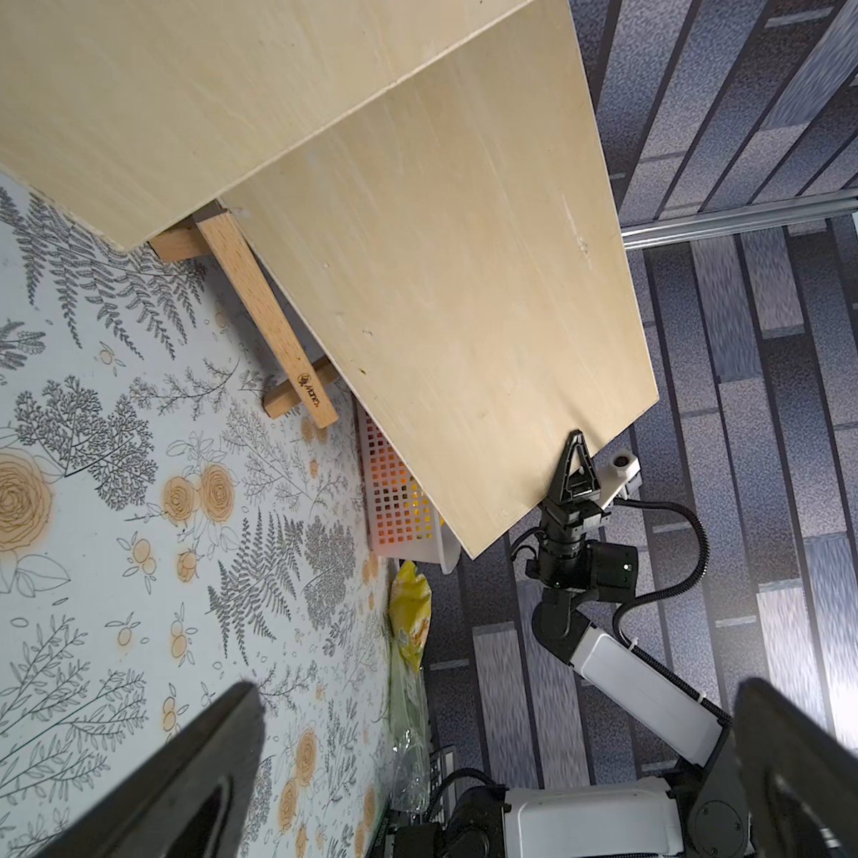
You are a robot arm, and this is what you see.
Horizontally, the board at 431,227 is offset from the gripper to the left.
Measured in the wrist cam image, the board at 431,227's vertical distance from the end effector's aim line is 0.046 metres up.
The camera sees the board at 431,227 at a depth of 0.391 metres.
